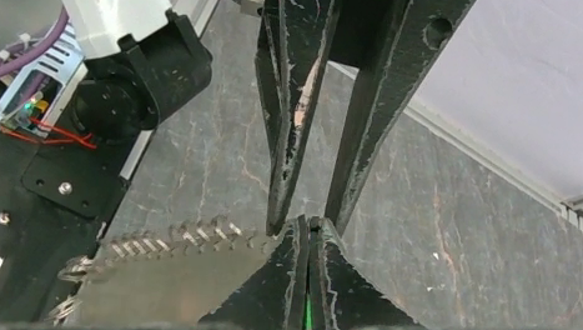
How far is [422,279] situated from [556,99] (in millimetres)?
341

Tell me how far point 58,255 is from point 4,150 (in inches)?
3.89

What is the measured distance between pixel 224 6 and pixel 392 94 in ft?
1.72

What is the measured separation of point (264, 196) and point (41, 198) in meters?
0.22

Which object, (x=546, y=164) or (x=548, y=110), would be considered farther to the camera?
(x=546, y=164)

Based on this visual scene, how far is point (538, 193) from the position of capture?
856 mm

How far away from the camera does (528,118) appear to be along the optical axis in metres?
0.81

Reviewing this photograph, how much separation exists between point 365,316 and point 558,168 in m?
0.92

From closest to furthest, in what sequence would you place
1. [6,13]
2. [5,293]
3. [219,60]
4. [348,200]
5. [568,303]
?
[348,200]
[5,293]
[6,13]
[219,60]
[568,303]

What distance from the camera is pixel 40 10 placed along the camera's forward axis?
1.724ft

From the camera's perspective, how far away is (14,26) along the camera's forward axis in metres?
0.51

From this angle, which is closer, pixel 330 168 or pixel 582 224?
pixel 330 168

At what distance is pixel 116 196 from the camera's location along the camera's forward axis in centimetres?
49.7

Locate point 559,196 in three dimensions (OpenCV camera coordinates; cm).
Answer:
(46.2, 5.5, 90.4)

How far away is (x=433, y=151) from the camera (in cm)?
75.4

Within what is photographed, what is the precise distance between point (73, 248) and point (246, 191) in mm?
182

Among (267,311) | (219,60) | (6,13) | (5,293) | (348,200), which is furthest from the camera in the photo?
(219,60)

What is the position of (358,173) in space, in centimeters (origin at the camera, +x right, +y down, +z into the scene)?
(2.2, 0.3, 17.6)

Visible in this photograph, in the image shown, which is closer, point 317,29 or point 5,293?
point 317,29

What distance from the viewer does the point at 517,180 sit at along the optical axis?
835mm

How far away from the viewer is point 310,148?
2.090 feet

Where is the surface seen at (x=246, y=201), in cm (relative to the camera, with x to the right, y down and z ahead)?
(-4.6, 3.9, 57.2)

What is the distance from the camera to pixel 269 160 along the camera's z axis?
0.60 m
